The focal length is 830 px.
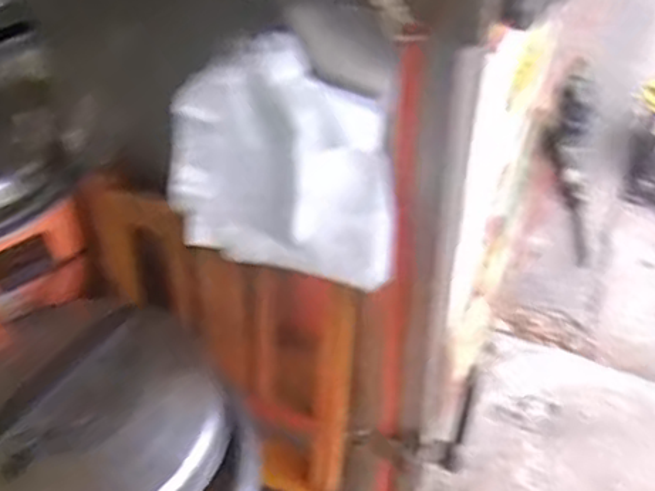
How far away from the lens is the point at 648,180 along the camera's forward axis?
2.191m

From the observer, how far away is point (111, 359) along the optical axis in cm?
89.6

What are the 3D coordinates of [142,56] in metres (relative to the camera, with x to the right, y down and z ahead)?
(-0.195, -0.200, 0.874)

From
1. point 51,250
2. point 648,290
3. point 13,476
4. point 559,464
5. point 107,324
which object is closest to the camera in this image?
point 13,476

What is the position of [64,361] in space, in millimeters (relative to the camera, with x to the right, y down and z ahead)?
(-279, 123, 877)

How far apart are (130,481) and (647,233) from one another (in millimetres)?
1657

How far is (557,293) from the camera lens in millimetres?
1972

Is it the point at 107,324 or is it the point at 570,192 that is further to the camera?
the point at 570,192

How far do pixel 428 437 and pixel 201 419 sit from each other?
34.1 cm

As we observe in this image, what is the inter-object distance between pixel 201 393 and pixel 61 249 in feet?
0.833

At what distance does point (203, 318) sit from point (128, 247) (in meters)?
0.129

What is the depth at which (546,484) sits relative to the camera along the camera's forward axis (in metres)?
1.572

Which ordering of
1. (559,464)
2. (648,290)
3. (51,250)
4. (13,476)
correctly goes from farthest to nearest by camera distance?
(648,290) > (559,464) > (51,250) > (13,476)

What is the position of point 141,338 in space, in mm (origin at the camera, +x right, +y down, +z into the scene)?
(-206, 103, 917)

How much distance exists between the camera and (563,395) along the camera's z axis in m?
1.703

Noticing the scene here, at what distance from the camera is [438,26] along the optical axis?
2.341ft

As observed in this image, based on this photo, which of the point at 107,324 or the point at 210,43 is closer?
the point at 210,43

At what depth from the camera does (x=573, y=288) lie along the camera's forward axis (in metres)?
1.994

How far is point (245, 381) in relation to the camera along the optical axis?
1.027 meters

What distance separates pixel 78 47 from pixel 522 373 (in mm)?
1169

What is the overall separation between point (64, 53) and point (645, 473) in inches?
50.56

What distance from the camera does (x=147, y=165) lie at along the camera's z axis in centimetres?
104.8

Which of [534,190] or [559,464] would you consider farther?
[534,190]
